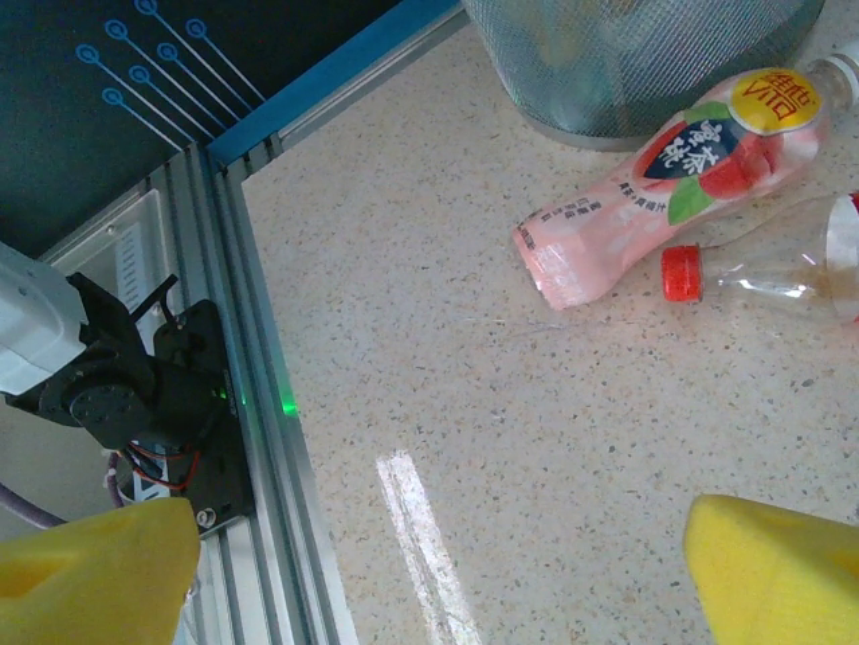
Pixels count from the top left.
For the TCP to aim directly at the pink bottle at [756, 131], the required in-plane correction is 0.162 metres to the right and 0.045 metres up.
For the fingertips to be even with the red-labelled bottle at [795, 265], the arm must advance 0.170 metres.
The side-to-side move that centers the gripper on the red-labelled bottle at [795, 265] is 0.172 metres to the right.
